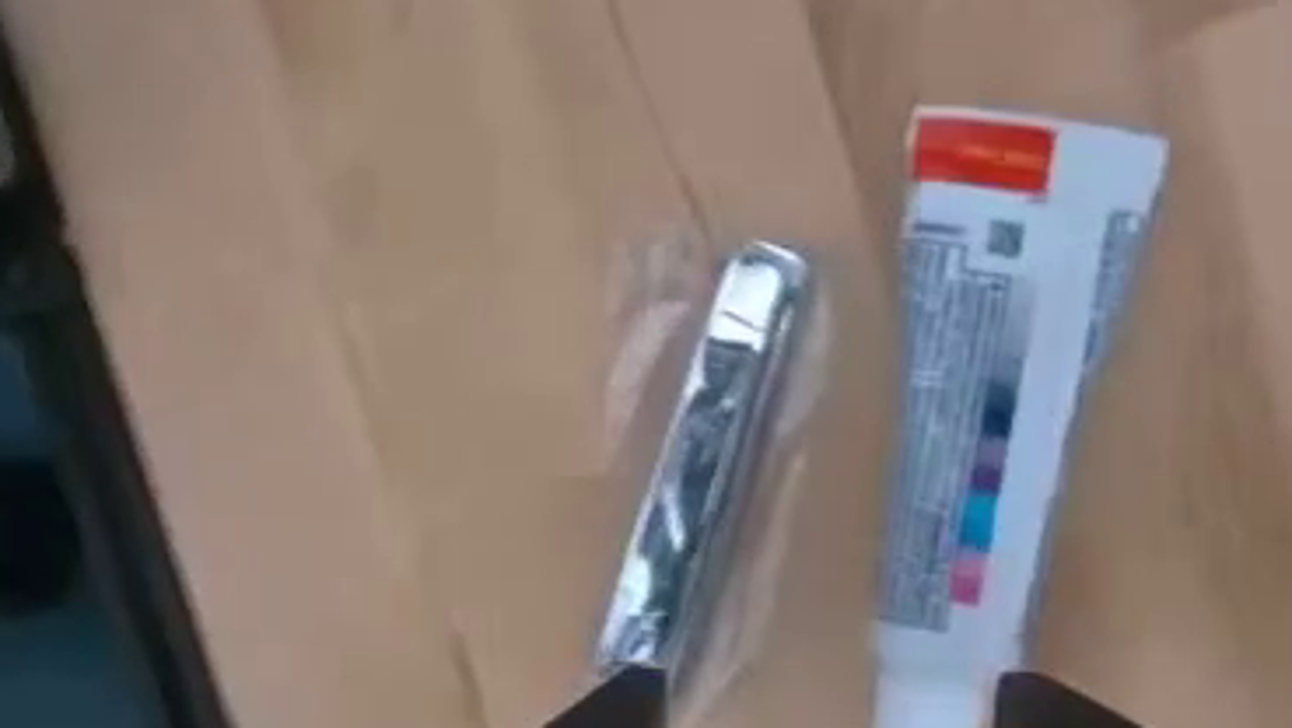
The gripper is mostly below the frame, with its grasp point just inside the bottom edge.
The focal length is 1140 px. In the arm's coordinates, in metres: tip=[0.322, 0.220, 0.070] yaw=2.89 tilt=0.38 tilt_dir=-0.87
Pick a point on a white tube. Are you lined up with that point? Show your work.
White tube: pixel (1038, 183)
Spot straight below the gripper: (943, 590)
Offset right in the picture ≈ 0.010 m
Offset up in the picture ≈ 0.058 m
Picture right, in the arm's axes = (cos(yaw), sin(yaw)) = (cos(2.89), sin(2.89)) = (-0.969, 0.249)
Picture up, in the arm's axes = (-sin(yaw), cos(yaw)) = (-0.249, -0.969)
Move = offset right * picture right + offset up * picture up = 0.010 * (-0.969, 0.249) + 0.058 * (-0.249, -0.969) = (-0.024, -0.054) m
Goal = tip + move = (0.322, 0.220) + (-0.024, -0.054) = (0.298, 0.166) m
Distance to move = sqrt((-0.024)^2 + (-0.054)^2) = 0.059 m
Lined up (within 0.02 m)? 0.059 >= 0.02, so no
